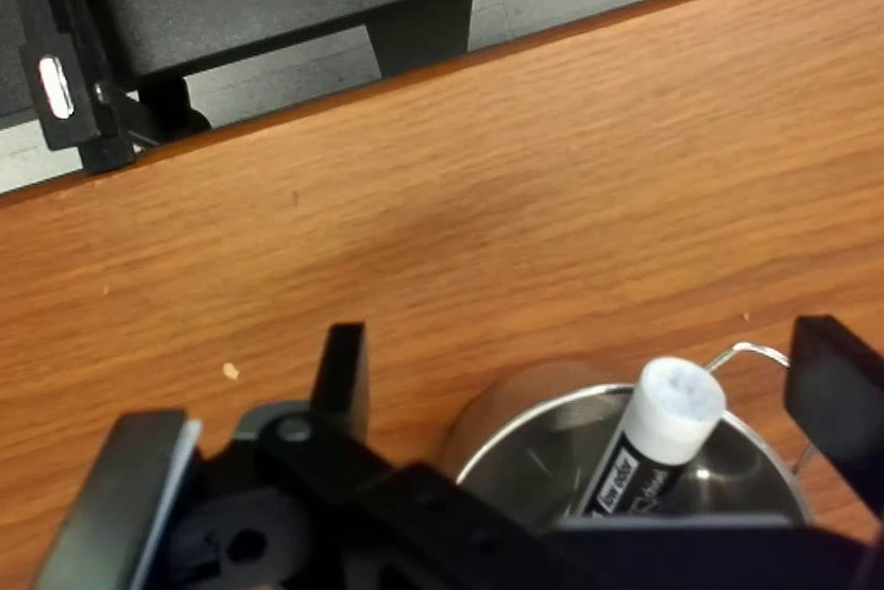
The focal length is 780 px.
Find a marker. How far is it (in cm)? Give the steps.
Position in the image: (675, 407)
Opposite edges: (617, 429), (688, 463)
Size in the image = √((688 - 617)² + (463 - 429)²) = 79 px
Physical size ≈ 1.6 cm
Depth = focal length · physical size / size in the image = 780 · 1.6 / 79 = 15.8 cm
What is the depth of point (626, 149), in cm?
24.3
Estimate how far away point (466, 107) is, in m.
0.241
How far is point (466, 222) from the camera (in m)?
0.243
